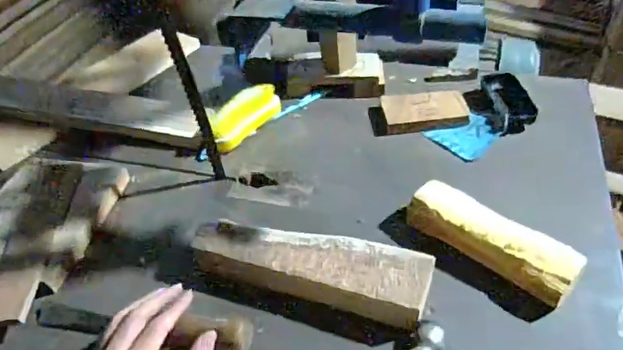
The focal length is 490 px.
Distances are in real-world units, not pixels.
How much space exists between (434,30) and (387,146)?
0.254 meters

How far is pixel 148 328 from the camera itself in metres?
0.409

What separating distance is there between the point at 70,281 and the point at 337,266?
0.970 ft

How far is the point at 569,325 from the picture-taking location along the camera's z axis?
579 millimetres

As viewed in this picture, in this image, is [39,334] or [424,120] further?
[424,120]

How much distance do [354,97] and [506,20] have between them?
6.066ft

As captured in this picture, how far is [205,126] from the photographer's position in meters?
0.571

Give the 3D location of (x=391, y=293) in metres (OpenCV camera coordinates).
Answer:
(0.074, 0.111, 0.453)

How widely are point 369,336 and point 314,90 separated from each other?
40.1 centimetres

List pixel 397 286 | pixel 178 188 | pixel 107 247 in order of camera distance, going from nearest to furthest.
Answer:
pixel 397 286, pixel 107 247, pixel 178 188

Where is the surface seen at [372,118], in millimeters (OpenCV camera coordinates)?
(88, -82, 703)

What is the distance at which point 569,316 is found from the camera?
58.3cm

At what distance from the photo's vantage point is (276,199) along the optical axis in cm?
60.3

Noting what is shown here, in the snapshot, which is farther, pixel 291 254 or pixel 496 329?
pixel 496 329

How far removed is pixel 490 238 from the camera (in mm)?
493

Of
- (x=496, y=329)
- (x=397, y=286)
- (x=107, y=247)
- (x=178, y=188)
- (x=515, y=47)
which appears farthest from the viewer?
(x=515, y=47)

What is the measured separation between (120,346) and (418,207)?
0.325 meters

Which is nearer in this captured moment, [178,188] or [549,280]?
[549,280]

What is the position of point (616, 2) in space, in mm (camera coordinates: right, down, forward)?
(736, -417, 1169)

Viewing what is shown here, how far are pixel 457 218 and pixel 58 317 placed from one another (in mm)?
433

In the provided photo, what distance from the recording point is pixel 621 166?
1.269 metres

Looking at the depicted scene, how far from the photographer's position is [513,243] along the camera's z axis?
485 mm

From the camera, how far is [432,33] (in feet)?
1.390
